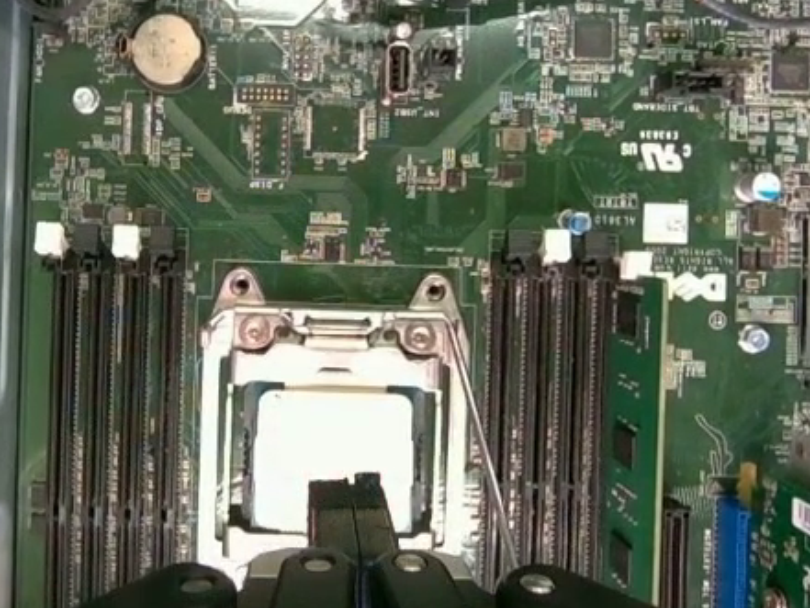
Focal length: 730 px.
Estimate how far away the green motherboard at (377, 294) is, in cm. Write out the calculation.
Actual size ≈ 22.5 cm
Opposite edges: (24, 289), (804, 301)
Apparent size = √((804 - 24)² + (301 - 289)²) = 780 px
Depth = focal length × actual size / apparent size = 730 × 22.5 / 780 = 21.1 cm
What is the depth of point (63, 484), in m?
0.20
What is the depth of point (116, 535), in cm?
20.6
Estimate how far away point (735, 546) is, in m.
0.20
